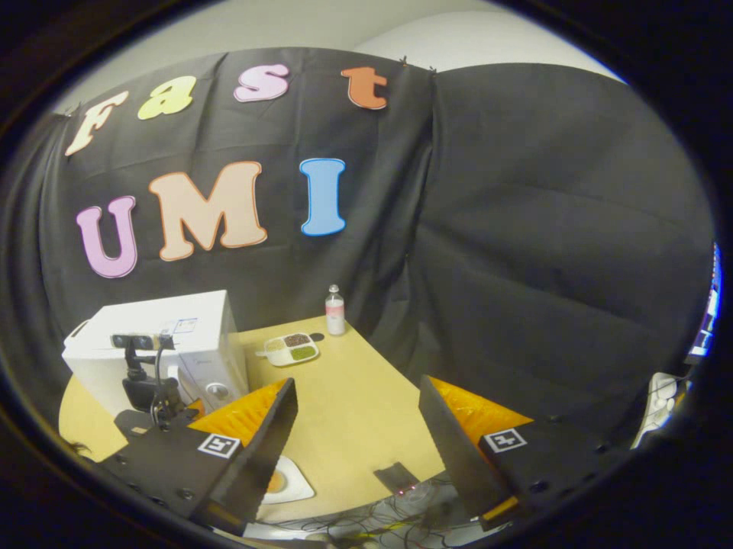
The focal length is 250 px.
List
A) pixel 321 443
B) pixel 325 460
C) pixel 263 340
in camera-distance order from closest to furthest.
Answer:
pixel 325 460
pixel 321 443
pixel 263 340

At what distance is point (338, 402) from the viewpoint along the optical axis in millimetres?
507

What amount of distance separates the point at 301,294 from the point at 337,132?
0.688 metres

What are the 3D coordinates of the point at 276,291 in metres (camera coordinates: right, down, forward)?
(-0.318, 0.069, 0.820)

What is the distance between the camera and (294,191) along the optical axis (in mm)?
725

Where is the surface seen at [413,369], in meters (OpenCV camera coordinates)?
(0.245, 0.548, 1.141)

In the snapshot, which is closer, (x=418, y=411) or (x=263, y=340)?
(x=418, y=411)

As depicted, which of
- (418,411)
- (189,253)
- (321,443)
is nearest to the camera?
(321,443)

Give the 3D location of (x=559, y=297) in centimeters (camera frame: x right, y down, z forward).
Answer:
(54.5, 7.0, 52.1)

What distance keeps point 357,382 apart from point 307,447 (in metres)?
0.247

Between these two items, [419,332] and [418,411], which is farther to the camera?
[419,332]

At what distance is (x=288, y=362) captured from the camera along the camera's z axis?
0.634 meters

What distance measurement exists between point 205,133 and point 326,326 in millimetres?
887

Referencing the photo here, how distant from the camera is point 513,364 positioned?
65.6cm

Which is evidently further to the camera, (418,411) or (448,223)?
(448,223)

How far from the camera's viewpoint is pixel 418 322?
108.1 cm

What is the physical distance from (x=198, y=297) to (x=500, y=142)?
1050mm

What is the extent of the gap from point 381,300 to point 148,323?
2.921ft

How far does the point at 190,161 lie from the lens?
527 millimetres

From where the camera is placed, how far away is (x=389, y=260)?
1004 mm

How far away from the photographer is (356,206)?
33.51 inches

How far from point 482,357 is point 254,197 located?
99.6cm

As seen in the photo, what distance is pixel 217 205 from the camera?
2.036 feet
